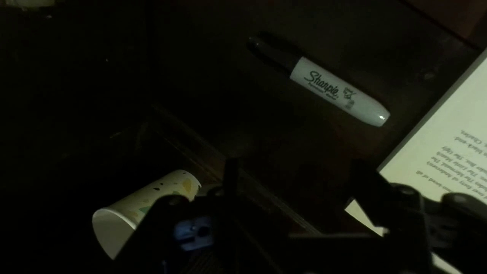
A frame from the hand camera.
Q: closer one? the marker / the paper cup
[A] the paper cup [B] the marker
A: B
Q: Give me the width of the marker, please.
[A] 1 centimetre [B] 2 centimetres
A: B
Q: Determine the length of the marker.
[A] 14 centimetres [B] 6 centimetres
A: A
